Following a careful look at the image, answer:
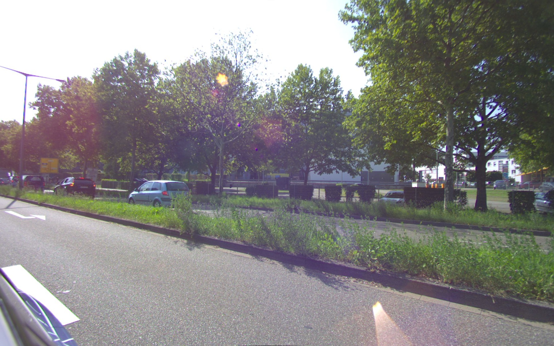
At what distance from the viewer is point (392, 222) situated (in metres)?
11.4

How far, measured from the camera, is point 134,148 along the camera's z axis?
102ft

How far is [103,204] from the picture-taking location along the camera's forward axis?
12153mm

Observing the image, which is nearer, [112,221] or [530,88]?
[112,221]

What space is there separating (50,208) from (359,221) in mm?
14455

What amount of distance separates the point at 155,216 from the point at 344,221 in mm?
6998

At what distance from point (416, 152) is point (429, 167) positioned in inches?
2508

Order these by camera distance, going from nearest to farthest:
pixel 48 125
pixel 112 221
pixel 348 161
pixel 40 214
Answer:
pixel 112 221
pixel 40 214
pixel 348 161
pixel 48 125

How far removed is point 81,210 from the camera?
11.8 metres

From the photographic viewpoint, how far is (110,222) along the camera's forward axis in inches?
371

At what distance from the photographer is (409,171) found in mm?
19791

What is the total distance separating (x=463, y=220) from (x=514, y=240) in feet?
7.56

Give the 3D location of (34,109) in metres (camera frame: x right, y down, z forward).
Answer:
(-30.82, -7.91, 37.25)

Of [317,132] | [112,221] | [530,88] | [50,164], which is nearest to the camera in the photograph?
[112,221]

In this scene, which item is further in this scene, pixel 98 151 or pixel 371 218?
pixel 98 151

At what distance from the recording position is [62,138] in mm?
36604

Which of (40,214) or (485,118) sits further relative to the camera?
(485,118)

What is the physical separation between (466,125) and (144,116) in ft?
87.2

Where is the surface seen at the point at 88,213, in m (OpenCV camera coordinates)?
(-6.97, 1.53, 10.89)

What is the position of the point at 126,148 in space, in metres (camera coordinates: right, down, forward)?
(-15.62, -2.49, 30.84)

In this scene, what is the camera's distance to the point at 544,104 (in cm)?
1054

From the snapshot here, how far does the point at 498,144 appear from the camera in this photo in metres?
20.3

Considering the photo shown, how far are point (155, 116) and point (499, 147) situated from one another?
2815cm
